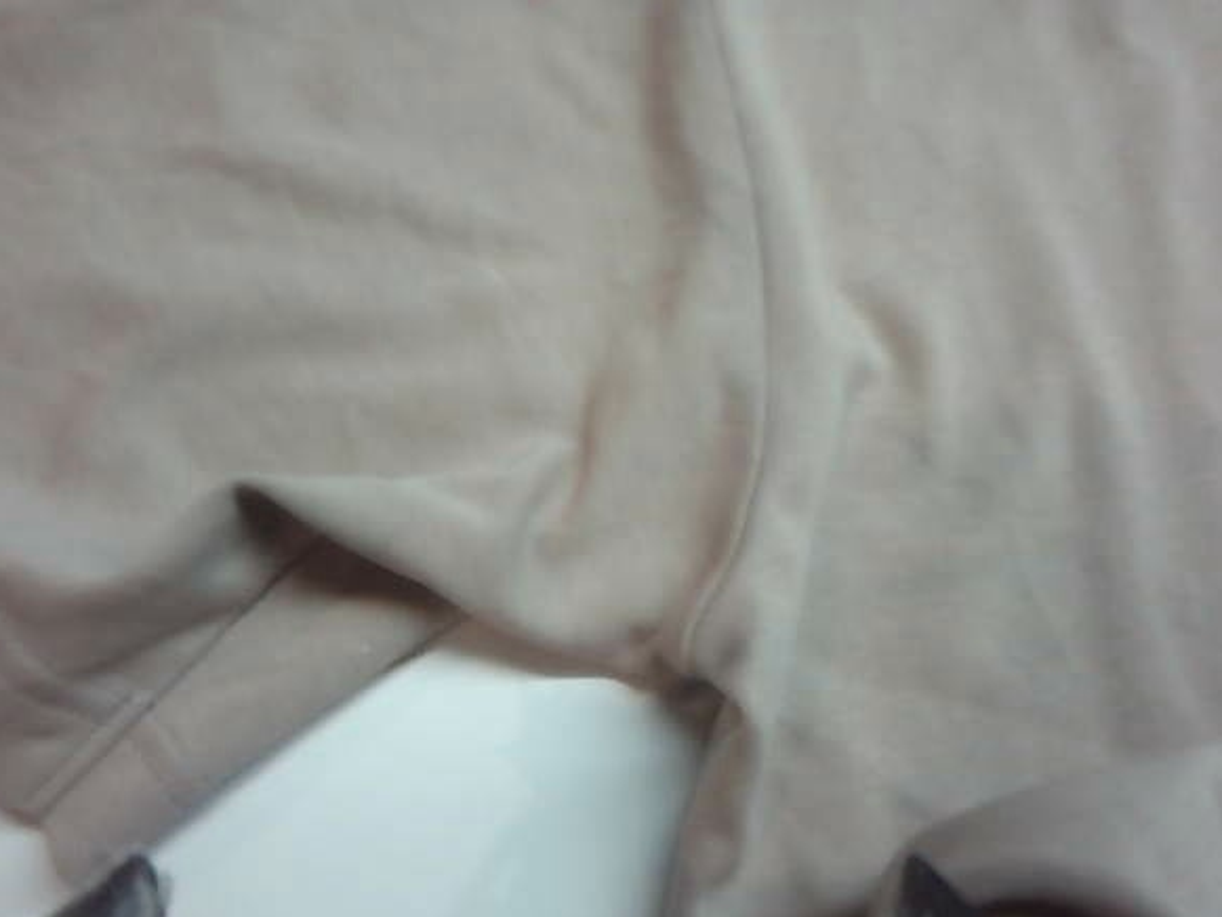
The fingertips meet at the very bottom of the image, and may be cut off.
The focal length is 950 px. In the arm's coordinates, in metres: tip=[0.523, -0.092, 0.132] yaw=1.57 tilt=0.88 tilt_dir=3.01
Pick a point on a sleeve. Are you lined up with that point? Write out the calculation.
Sleeve: at (154, 695)
Going straight down, the gripper lands at: (487, 879)
Gap right in the image ≈ -0.060 m
Gap up in the image ≈ 0.029 m
Image right, in the arm's axes = (cos(yaw), sin(yaw)) = (cos(1.57), sin(1.57)) = (0.001, 1.000)
Image up, in the arm's axes = (-sin(yaw), cos(yaw)) = (-1.000, 0.001)
Move = gap right * image right + gap up * image up = -0.060 * (0.001, 1.000) + 0.029 * (-1.000, 0.001) = (-0.029, -0.060) m
New position = tip + move = (0.523, -0.092) + (-0.029, -0.060) = (0.494, -0.152) m
Length of the move = sqrt((-0.029)^2 + (-0.060)^2) = 0.067 m
Lined up (within 0.02 m)? 0.067 >= 0.02, so no
